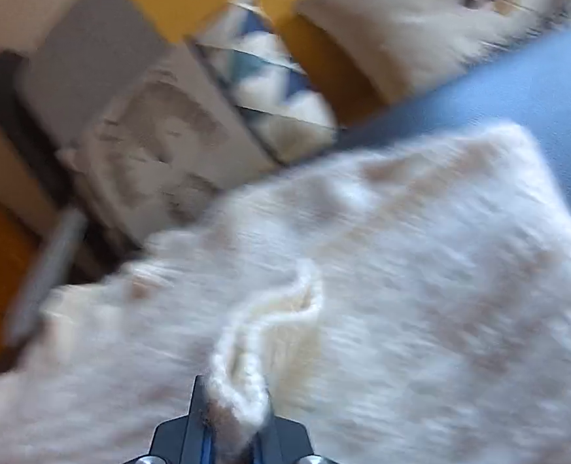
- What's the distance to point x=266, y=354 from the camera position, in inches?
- Around 4.9 in.
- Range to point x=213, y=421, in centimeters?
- Approximately 9.4 cm.
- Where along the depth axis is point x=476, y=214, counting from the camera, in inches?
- Around 5.5 in.
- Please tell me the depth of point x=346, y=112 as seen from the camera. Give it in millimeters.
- 689 mm from the camera.
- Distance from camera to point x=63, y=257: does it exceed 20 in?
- yes
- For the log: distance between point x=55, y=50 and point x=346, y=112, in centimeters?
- It's about 64.2 cm.
